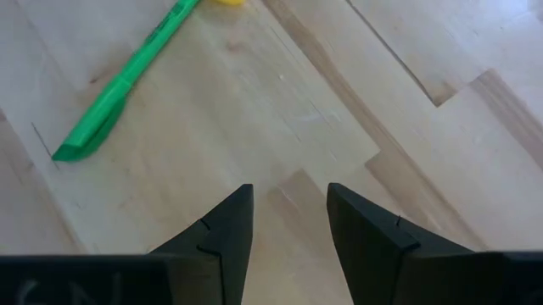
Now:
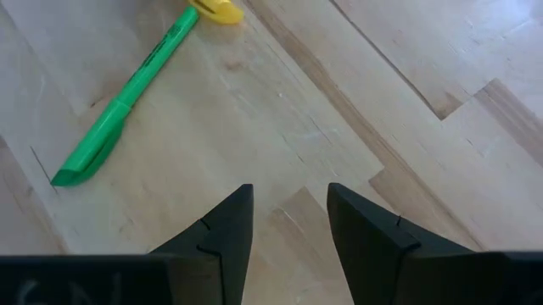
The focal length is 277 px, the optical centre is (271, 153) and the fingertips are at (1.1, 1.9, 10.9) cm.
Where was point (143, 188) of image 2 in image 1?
[145, 165]
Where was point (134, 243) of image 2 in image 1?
[136, 220]
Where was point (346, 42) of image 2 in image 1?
[348, 27]
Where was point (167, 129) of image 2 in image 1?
[168, 107]
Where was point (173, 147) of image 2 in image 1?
[174, 126]
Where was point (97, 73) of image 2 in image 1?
[98, 49]
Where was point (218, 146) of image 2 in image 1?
[218, 125]
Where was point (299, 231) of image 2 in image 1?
[297, 210]
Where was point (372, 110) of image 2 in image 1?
[371, 95]
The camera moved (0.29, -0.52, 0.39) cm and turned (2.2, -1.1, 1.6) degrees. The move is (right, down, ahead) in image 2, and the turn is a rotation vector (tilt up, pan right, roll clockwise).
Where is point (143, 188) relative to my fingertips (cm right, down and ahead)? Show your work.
In image 1: (145, 165)
Lens distortion: small
Corrected for the turn = (145, 165) rotated by (-2.2, 1.1, -1.6) degrees = (152, 179)
Disparity in x = 152 - 143 = 9 px, too small to triangulate
Depth by eye ≈ 16.9 cm
Right of the camera = (x - centre x) × depth / focal length = (143 - 271) × 16.9 / 277 = -7.8 cm
Down from the camera = (y - centre y) × depth / focal length = (188 - 153) × 16.9 / 277 = 2.1 cm
From the fingertips = (right, down, depth) - fingertips = (-7.8, 2.1, 16.9) - (1.1, 1.9, 10.9) = (-8.9, 0.2, 6.0) cm
Between the fingers? no
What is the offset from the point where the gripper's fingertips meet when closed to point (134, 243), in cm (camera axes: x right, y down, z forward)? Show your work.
In image 1: (136, 220)
Lens distortion: small
Corrected for the turn = (136, 220) rotated by (-2.2, 1.1, -1.6) degrees = (143, 234)
Disparity in x = 143 - 134 = 9 px, too small to triangulate
Depth by eye ≈ 16.4 cm
Right of the camera = (x - centre x) × depth / focal length = (134 - 271) × 16.4 / 277 = -8.1 cm
Down from the camera = (y - centre y) × depth / focal length = (243 - 153) × 16.4 / 277 = 5.3 cm
From the fingertips = (right, down, depth) - fingertips = (-8.1, 5.3, 16.4) - (1.1, 1.9, 10.9) = (-9.2, 3.4, 5.5) cm
Between the fingers? no
